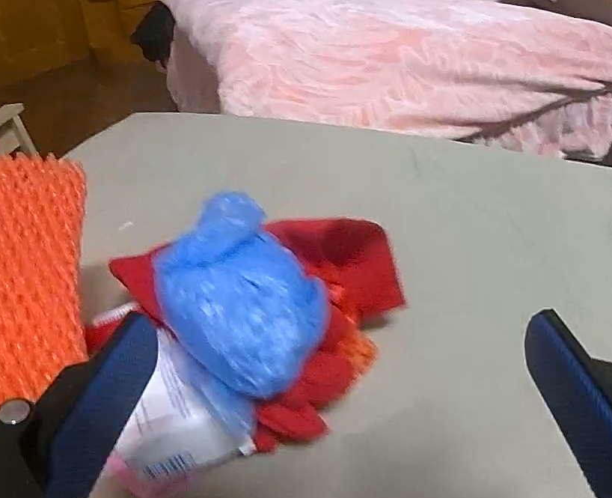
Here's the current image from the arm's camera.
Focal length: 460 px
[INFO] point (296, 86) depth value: 603 millimetres
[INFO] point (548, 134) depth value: 744 millimetres
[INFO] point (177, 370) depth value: 196 millimetres
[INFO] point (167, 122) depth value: 524 millimetres
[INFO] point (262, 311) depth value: 170 millimetres
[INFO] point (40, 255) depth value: 177 millimetres
